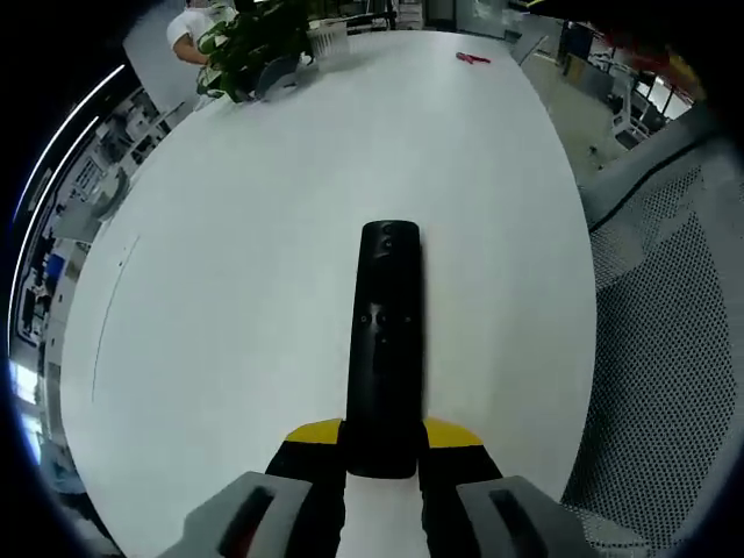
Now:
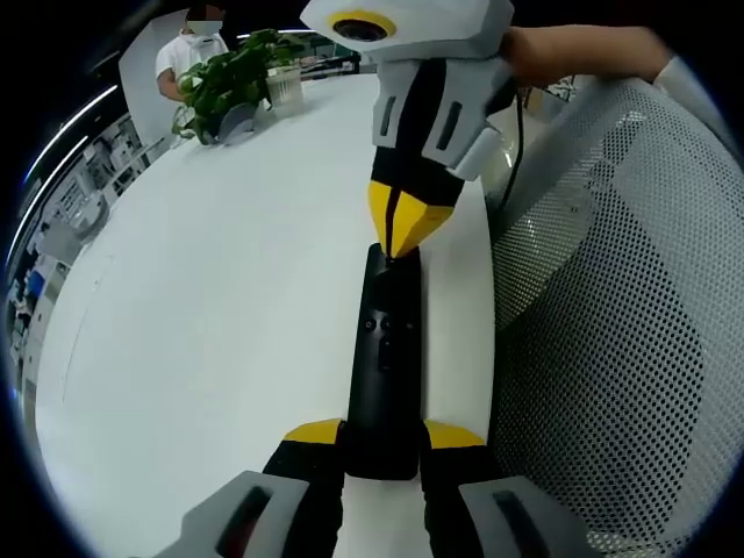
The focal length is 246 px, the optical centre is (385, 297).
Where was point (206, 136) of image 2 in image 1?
[238, 93]
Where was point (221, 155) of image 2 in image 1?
[256, 114]
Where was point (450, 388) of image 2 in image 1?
[552, 395]
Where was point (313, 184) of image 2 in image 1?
[392, 149]
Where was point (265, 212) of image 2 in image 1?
[338, 179]
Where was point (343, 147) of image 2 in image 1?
[415, 108]
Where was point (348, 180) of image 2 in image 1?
[433, 150]
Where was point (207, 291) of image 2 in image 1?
[276, 277]
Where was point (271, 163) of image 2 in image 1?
[330, 121]
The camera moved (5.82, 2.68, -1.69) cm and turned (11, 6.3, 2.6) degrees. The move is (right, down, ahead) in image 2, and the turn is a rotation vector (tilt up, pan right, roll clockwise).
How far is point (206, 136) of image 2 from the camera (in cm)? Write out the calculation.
Same point in image 1: (238, 93)
Lens distortion: too large to triangulate
Estimated depth ≈ 37.3 cm
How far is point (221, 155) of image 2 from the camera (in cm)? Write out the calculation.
Same point in image 1: (256, 114)
Lens distortion: too large to triangulate
Estimated depth ≈ 34.7 cm
